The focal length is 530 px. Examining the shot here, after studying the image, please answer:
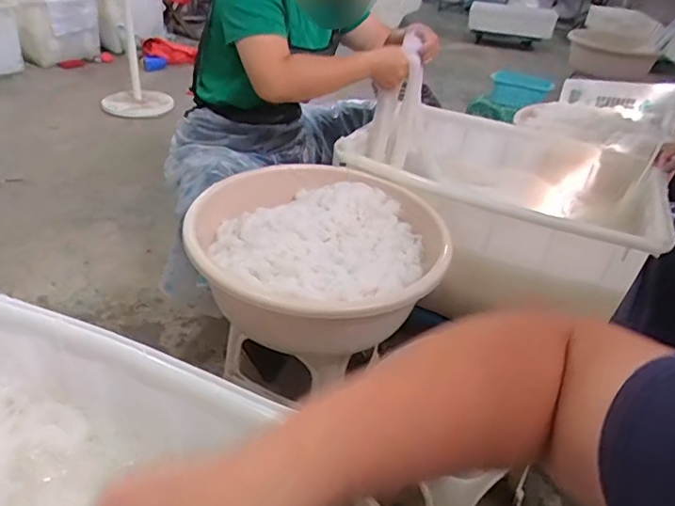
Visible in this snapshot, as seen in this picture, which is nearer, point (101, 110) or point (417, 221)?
point (417, 221)

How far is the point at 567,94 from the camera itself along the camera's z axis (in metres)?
1.688

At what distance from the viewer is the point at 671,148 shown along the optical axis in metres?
1.220

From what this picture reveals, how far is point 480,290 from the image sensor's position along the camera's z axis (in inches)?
45.62

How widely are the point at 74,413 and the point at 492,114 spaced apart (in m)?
1.898

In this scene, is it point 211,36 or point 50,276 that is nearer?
point 211,36

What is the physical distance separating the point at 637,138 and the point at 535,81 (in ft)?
2.126

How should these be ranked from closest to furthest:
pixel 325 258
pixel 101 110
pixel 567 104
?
pixel 325 258 < pixel 567 104 < pixel 101 110

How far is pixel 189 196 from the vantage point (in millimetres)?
1082

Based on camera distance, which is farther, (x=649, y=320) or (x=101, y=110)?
(x=101, y=110)

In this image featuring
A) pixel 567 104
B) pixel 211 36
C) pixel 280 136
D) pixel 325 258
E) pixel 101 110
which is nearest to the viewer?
pixel 325 258

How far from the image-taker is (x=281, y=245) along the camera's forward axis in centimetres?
92.9

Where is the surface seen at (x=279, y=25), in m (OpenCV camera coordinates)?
(-0.119, -0.462, 1.080)

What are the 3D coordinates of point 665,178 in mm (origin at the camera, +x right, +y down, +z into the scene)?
(748, -171, 1254)

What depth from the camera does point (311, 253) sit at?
0.912 m

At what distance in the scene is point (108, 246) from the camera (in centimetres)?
153.2

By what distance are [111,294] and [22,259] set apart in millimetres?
317

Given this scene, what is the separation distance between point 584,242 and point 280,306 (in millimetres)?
590

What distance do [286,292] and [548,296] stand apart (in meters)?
0.611

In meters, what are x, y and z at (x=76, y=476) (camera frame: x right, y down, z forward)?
(-0.291, 0.249, 0.583)

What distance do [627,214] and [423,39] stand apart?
65.9 cm

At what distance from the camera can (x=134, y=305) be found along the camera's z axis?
4.307ft

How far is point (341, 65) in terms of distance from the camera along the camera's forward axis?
108.2 centimetres
